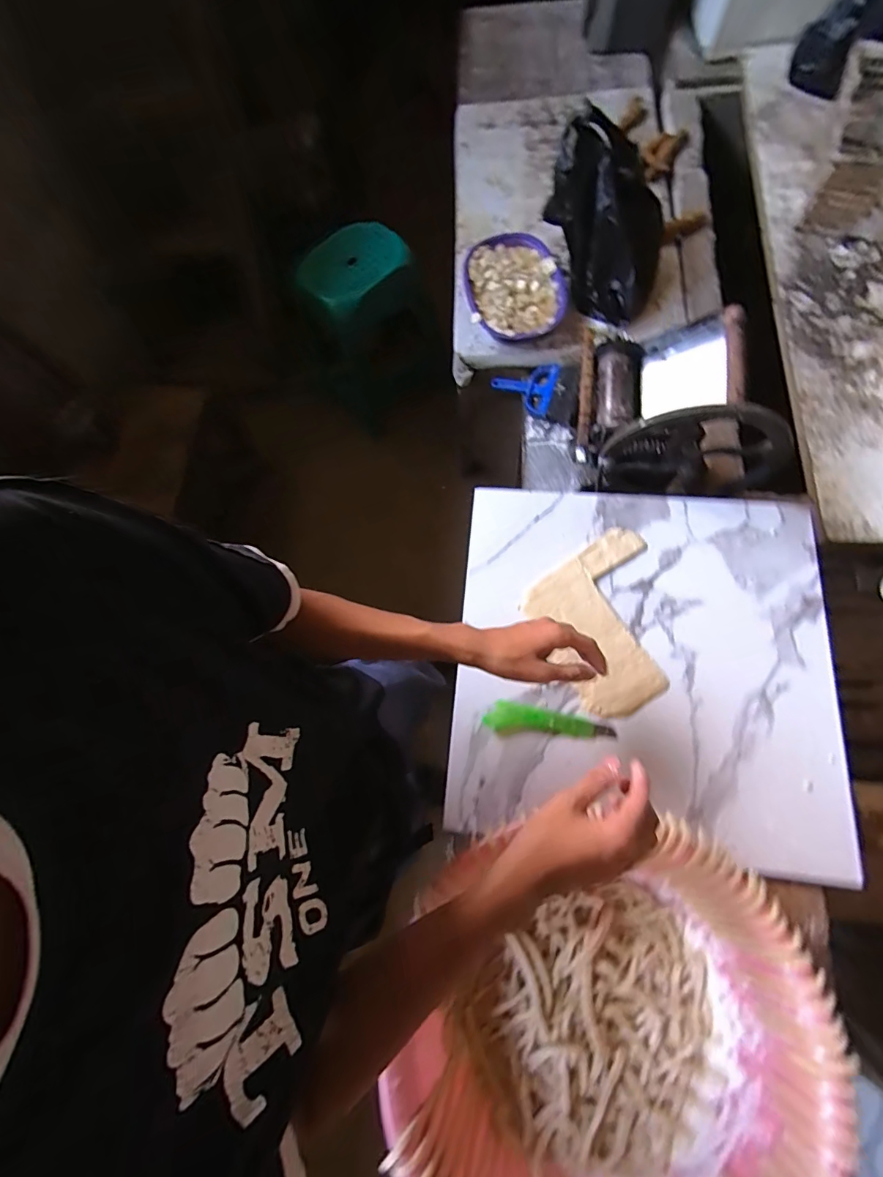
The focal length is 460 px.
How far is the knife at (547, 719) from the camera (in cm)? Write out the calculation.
Opposite edges: (482, 723), (612, 728)
True size across the line of sight ≈ 17.6 cm
Size in the image = √((612 − 482)² + (728 − 723)²) = 130 px
Distance from the camera = focal length × true size ÷ size in the image = 460 × 17.6 ÷ 130 = 62.3 cm
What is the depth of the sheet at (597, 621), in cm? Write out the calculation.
Opposite edges: (570, 558), (657, 697)
True size across the line of sight ≈ 23.3 cm
Size in the image = √((657 − 570)² + (697 − 558)²) = 164 px
Distance from the camera = focal length × true size ÷ size in the image = 460 × 23.3 ÷ 164 = 65.4 cm
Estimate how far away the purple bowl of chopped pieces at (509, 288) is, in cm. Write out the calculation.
Opposite edges: (515, 233), (515, 343)
True size across the line of sight ≈ 26.7 cm
Size in the image = 343 − 233 = 110 px
Distance from the camera = focal length × true size ÷ size in the image = 460 × 26.7 ÷ 110 = 111.7 cm
